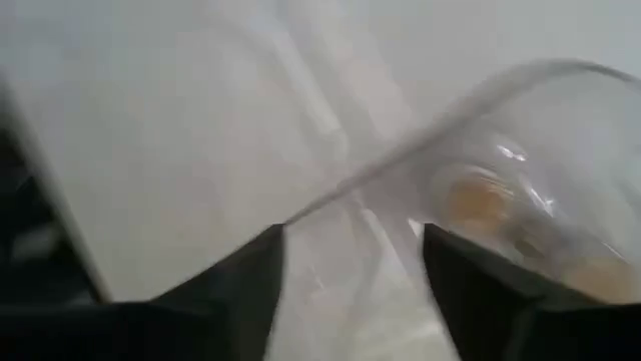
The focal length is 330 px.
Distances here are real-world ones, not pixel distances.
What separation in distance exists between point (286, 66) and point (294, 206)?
0.099 metres

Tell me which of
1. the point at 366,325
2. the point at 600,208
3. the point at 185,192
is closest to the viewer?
the point at 600,208

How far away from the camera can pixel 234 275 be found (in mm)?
69

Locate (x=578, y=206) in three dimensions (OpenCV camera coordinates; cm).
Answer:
(15.2, 1.5, 19.4)

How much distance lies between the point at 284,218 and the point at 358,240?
0.056m

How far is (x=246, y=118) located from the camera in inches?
9.40

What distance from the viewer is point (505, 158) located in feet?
0.659

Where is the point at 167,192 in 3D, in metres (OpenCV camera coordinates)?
(-0.128, 0.009, 0.262)

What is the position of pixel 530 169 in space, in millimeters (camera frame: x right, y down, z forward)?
(125, -7, 198)

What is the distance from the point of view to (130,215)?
0.896 ft

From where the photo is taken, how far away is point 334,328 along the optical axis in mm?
239

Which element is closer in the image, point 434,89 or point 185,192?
point 434,89

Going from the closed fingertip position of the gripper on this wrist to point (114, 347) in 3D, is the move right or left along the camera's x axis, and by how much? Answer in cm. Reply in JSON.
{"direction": "left", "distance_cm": 3.4}

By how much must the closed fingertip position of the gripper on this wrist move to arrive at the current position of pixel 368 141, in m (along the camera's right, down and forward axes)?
(0.018, -0.045, 0.110)

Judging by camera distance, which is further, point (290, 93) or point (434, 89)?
point (290, 93)

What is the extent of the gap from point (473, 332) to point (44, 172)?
365 millimetres

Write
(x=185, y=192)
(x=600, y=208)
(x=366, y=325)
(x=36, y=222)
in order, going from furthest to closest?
(x=36, y=222) → (x=185, y=192) → (x=366, y=325) → (x=600, y=208)

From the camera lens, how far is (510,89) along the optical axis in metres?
0.197

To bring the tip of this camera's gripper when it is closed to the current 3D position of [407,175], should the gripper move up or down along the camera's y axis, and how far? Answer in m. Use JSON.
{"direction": "up", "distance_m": 0.022}

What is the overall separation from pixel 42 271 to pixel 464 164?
1.255 ft

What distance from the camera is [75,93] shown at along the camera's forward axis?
275 mm

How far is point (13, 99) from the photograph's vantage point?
29.3cm

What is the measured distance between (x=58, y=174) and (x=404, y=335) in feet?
1.055

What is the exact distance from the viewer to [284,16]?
0.225 meters

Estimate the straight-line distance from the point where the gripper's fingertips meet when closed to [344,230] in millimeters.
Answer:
121

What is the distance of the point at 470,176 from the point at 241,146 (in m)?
0.160
